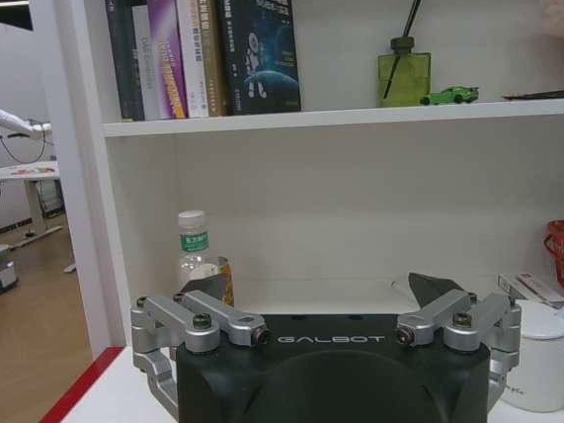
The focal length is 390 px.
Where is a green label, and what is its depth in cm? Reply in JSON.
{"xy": [191, 242], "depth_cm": 55.4}
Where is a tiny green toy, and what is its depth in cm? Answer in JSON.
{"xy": [456, 94], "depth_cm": 51.0}
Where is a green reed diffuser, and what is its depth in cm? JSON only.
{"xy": [403, 69], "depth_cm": 64.2}
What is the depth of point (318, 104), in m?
0.694
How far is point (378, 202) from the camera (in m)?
0.729
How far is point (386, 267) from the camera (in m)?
0.754
